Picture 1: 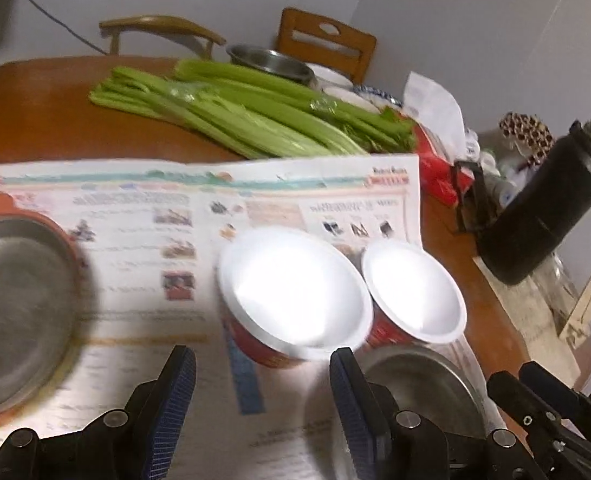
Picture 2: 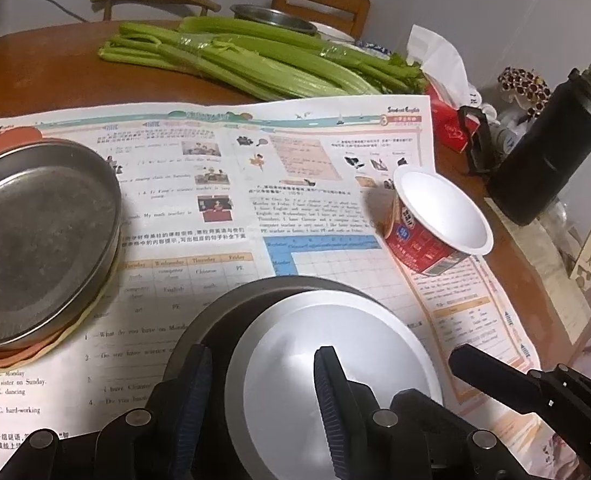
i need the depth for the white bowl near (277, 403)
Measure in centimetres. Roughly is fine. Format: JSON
{"answer_cm": 13}
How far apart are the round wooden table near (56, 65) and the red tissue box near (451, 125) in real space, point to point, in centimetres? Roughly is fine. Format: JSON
{"answer_cm": 61}
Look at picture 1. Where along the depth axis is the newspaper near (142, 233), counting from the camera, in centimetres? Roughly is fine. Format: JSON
{"answer_cm": 26}
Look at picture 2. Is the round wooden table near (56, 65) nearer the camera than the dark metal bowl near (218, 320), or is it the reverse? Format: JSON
{"answer": "dark metal bowl"}
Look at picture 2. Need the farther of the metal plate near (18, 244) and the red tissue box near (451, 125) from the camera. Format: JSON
{"answer": "red tissue box"}
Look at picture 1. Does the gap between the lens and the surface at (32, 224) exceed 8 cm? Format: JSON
{"answer": true}
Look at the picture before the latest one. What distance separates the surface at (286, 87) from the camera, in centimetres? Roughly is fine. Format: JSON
{"answer_cm": 46}
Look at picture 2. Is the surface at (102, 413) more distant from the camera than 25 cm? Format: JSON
{"answer": false}
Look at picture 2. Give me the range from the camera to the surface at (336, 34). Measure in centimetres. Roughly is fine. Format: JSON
{"answer_cm": 61}
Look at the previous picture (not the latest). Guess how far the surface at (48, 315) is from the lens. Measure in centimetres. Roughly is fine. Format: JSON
{"answer_cm": 16}
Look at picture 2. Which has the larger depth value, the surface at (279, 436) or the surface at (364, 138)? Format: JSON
{"answer": "surface at (364, 138)"}
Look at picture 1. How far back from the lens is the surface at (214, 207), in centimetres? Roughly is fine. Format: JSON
{"answer_cm": 31}
